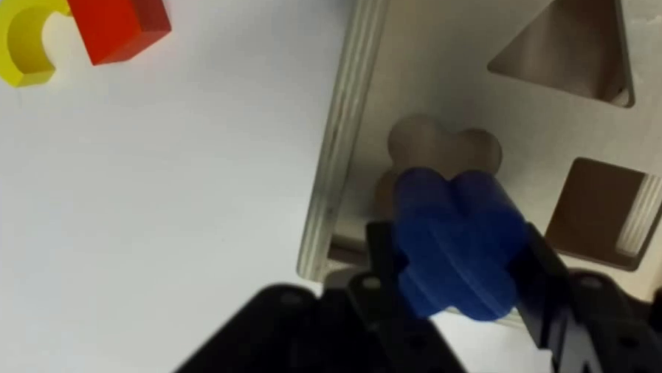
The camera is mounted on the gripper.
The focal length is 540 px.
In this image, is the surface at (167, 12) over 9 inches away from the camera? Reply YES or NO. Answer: YES
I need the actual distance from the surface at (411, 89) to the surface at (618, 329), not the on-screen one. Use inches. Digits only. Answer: 3.9
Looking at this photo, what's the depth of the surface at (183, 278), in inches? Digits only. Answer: 13.8
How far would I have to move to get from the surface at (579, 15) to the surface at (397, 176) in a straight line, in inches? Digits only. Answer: 3.0
